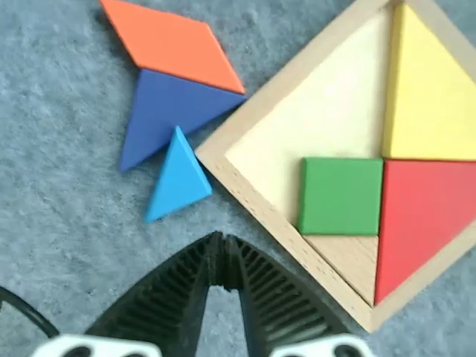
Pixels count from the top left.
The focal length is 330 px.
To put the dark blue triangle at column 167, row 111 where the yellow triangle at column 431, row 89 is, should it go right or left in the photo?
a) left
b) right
b)
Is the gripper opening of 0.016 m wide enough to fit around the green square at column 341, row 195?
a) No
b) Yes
a)
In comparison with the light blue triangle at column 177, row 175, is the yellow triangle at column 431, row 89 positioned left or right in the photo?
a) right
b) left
a)
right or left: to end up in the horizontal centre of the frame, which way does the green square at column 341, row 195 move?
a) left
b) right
a)
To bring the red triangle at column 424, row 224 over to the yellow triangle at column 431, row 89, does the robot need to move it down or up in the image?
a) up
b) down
a)
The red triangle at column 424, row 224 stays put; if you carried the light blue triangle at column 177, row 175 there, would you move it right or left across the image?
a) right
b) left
a)
